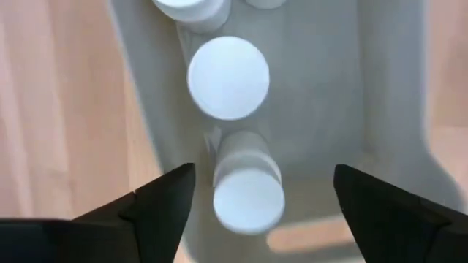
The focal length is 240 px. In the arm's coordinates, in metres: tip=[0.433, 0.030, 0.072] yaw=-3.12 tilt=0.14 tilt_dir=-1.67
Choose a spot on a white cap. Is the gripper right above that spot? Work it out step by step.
White cap: at (228, 76)
Spot straight below the gripper: (257, 171)
Gap right in the image ≈ -0.013 m
Gap up in the image ≈ 0.044 m
Image right, in the arm's axes = (cos(yaw), sin(yaw)) = (cos(-3.12), sin(-3.12)) = (-1.000, -0.022)
Image up, in the arm's axes = (-sin(yaw), cos(yaw)) = (0.022, -1.000)
Move = gap right · image right + gap up · image up = -0.013 · (-1.000, -0.022) + 0.044 · (0.022, -1.000) = (0.014, -0.044) m
Target = tip + move = (0.433, 0.030) + (0.014, -0.044) = (0.447, -0.014) m
Distance to move = √(0.014² + (-0.044)²) = 0.046 m
Lined up (within 0.02 m)? 0.046 ≥ 0.02, so no
